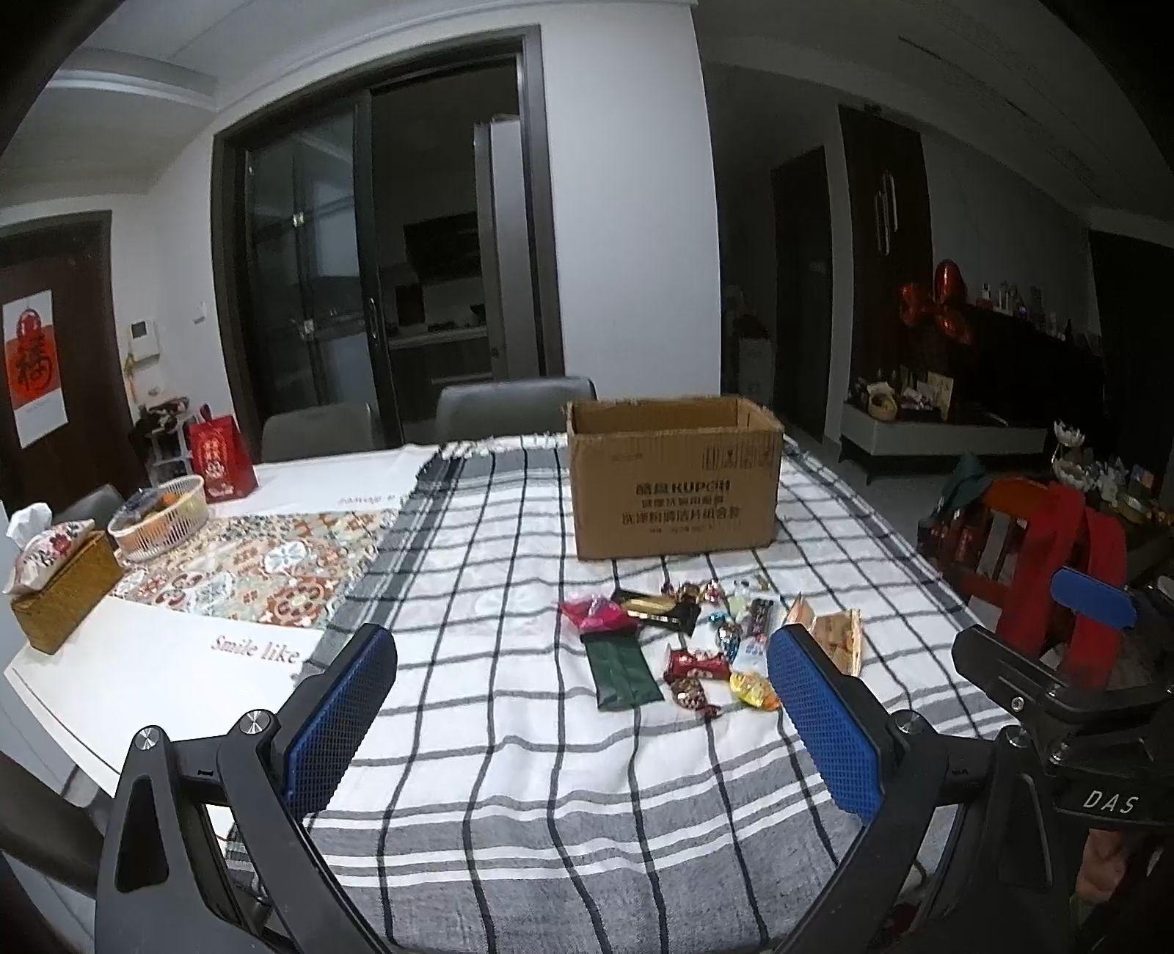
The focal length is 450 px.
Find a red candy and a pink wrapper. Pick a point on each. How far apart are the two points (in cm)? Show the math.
Red candy: at (695, 665), depth ≈ 34.4 cm
Pink wrapper: at (594, 613), depth ≈ 39.1 cm
Offset in the image plane ≈ 8.8 cm
Depth offset = 39.1 − 34.4 = 4.7 cm
Straight-line distance = √(offset in the image plane² + depth offset²) = √(8.8² + 4.7²) = 10.0 cm
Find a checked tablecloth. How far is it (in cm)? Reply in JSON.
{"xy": [513, 778], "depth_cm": 27.2}
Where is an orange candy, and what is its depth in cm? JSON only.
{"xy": [753, 690], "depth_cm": 30.9}
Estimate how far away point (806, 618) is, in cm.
34.8
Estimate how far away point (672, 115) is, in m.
1.17
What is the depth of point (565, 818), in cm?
24.2
